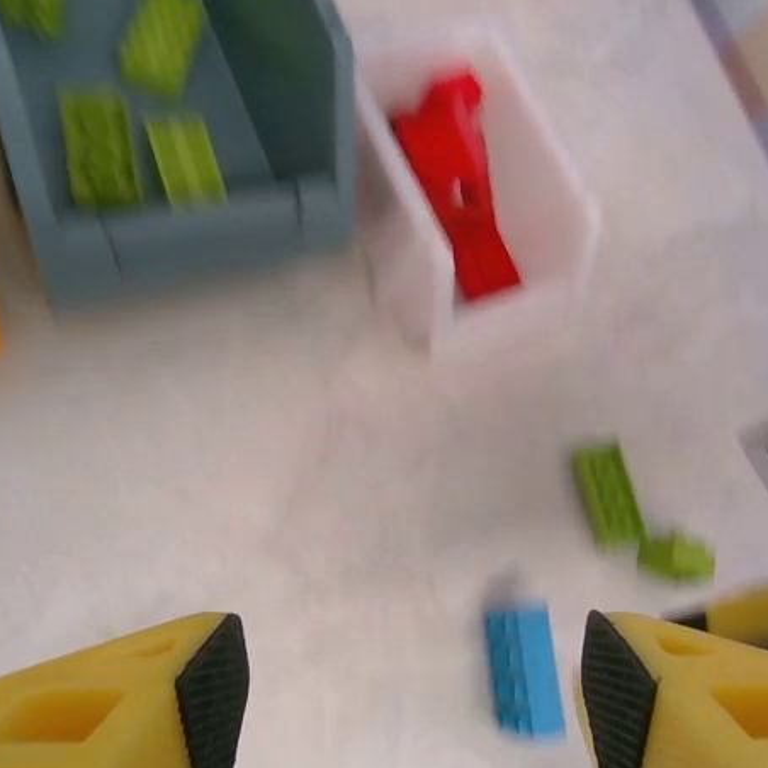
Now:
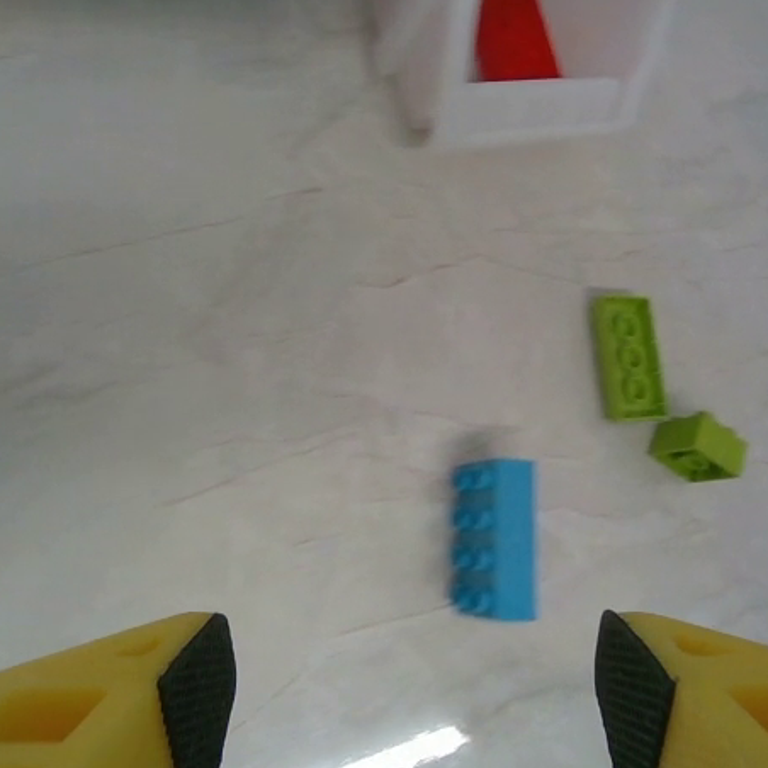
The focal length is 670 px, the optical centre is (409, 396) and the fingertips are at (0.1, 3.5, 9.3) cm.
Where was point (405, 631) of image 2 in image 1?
[466, 756]
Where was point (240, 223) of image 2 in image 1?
[292, 449]
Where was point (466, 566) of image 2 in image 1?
[506, 698]
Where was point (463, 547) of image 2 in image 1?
[501, 681]
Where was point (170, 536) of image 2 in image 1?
[276, 712]
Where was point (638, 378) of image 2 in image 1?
[617, 506]
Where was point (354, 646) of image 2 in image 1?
out of view
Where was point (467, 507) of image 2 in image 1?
[499, 647]
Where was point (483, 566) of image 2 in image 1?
[519, 695]
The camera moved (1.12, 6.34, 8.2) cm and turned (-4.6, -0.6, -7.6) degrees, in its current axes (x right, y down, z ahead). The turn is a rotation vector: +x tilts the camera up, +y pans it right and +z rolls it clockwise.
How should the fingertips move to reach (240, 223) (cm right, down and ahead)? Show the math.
In image 1: (292, 449)
Lens distortion: small
Corrected for the turn = (292, 449) rotated by (4.6, 0.6, 7.6) degrees = (297, 380)
Disparity in y = 380 - 223 = 157 px
Pixels from centre = 380 - 396 = -16 px
Depth = (focal length * move down - pixels from centre * move ahead) / disparity = (670 * 6.34 - (-16) * 8.2) / 157 = (4247.8 - (-131.2)) / 157 = 4379 / 157 = 27.9 cm
Right of the camera = (x - centre x) * depth / focal length = (240 - 409) * 27.9 / 670 = -7.0 cm
Down from the camera = (y - centre y) * depth / focal length = (223 - 396) * 27.9 / 670 = -7.2 cm
Offset = (right, down, depth) - fingertips = (-7.0, -7.2, 27.9) - (0.1, 3.5, 9.3) = (-7.1, -10.7, 18.6) cm
Between the fingers? no
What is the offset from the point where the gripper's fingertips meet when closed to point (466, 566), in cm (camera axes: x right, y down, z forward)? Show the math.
In image 1: (506, 698)
Lens distortion: small
Corrected for the turn = (506, 698) rotated by (4.6, 0.6, 7.6) degrees = (474, 646)
Disparity in y = 646 - 566 = 80 px
Pixels from centre = 646 - 396 = 250 px
Depth = (focal length * move down - pixels from centre * move ahead) / disparity = (670 * 6.34 - 250 * 8.2) / 80 = (4247.8 - 2050) / 80 = 2197.8 / 80 = 27.5 cm
Right of the camera = (x - centre x) * depth / focal length = (466 - 409) * 27.5 / 670 = 2.3 cm
Down from the camera = (y - centre y) * depth / focal length = (566 - 396) * 27.5 / 670 = 7.0 cm
Offset = (right, down, depth) - fingertips = (2.3, 7.0, 27.5) - (0.1, 3.5, 9.3) = (2.2, 3.5, 18.2) cm
Between the fingers? no
